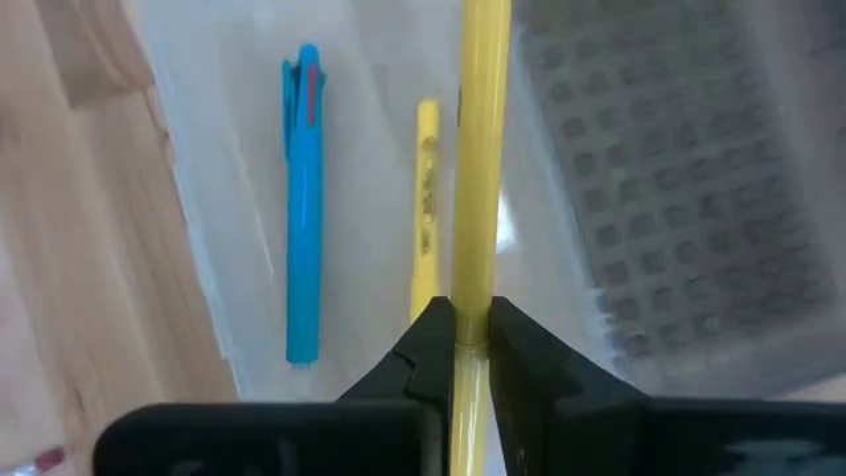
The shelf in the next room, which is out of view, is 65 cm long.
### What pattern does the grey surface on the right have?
It has a grid of small, roughly square shapes in rows.

### Who's farther from the camera here, the yellow pencil at (x=479, y=159) or the blue pen at (x=302, y=198)?
blue pen

### What size is the blue pen at (x=302, y=198) along its longest edge, in millimeters?
135

### Estimate the blue pen at (x=302, y=198)'s real width, not how big it looks in the image. Use millimeters.
15

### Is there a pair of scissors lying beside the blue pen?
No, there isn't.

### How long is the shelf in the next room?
65 cm

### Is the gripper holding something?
Yes, it is.

